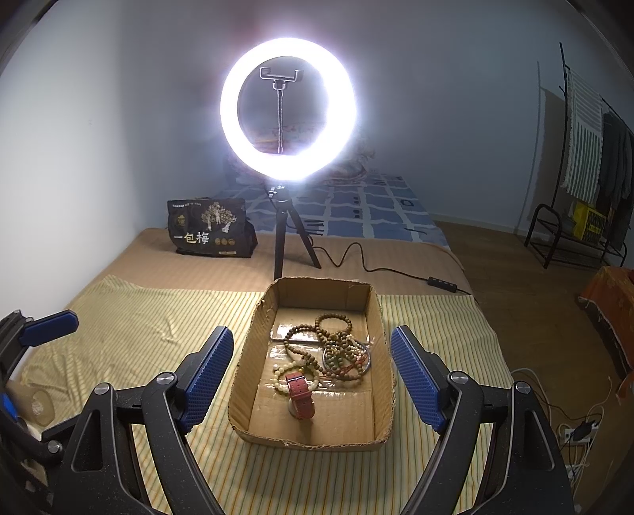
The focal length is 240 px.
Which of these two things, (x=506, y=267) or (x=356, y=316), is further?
(x=506, y=267)

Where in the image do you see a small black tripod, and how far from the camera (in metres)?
[280, 232], 0.469 metres

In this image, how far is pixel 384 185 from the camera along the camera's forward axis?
1.095 metres

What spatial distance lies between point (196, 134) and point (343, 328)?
44.16 inches

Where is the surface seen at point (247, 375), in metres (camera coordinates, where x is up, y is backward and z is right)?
(-0.139, -0.267, -0.078)

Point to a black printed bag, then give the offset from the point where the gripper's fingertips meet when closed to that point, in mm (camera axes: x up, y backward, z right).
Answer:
[210,231], offset (111, -424, -246)

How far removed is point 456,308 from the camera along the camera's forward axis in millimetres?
402

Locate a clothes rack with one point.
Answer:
[566, 125]

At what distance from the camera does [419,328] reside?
370 millimetres

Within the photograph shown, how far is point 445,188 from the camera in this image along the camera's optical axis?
1562 mm

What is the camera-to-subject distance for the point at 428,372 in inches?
3.15

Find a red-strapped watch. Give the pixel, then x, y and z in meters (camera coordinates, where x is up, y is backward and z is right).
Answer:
[300, 399], at (-0.142, -0.223, -0.011)

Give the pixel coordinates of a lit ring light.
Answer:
(287, 106)

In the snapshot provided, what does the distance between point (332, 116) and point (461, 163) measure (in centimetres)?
165.0

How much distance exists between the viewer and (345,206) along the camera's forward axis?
90.6 centimetres

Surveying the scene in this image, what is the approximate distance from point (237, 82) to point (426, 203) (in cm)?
161.7

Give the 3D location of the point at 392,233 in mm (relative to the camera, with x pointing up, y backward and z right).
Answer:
(85, -715, 247)

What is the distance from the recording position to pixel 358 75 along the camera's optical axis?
115.2 cm

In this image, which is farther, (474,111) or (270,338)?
(474,111)

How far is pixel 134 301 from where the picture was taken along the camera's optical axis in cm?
42.2

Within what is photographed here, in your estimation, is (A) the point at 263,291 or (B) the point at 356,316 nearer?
(B) the point at 356,316

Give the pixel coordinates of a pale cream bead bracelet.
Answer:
(282,370)

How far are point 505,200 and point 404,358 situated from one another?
2226 mm
